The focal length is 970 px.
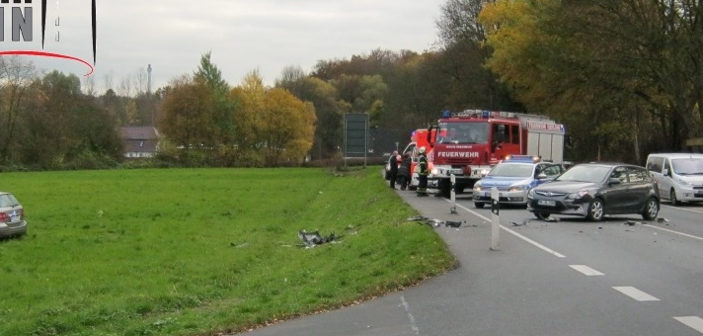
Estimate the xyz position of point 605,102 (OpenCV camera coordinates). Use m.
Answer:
(13.92, -3.60, 53.95)

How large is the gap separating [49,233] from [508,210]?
1422 cm

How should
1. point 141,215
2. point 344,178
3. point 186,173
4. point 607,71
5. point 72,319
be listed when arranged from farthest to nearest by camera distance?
1. point 186,173
2. point 344,178
3. point 607,71
4. point 141,215
5. point 72,319

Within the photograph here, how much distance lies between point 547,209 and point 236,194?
26165 mm

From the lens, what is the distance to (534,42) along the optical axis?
180 feet

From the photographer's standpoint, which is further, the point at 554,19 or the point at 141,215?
the point at 554,19

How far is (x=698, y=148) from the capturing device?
4787 cm

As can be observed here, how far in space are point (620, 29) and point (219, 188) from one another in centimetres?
2324

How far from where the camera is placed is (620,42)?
49335mm

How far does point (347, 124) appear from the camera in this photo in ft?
219

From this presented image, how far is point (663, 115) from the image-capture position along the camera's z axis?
2237 inches

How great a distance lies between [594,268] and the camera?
15.4 metres

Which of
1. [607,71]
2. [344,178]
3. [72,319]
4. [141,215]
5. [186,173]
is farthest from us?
[186,173]

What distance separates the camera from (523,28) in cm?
5828

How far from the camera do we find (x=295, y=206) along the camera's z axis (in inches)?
1625

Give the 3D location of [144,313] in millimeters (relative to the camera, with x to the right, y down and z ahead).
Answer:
(-2972, 2094, 13804)

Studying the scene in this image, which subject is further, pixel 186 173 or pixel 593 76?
pixel 186 173

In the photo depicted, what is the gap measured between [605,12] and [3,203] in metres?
33.6

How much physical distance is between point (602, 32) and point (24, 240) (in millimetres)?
32695

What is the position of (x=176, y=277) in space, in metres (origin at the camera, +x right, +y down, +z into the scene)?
(-3.28, 2.04, 18.01)

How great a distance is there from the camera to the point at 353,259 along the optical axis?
698 inches

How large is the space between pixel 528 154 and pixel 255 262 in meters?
21.2

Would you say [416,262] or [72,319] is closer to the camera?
[72,319]
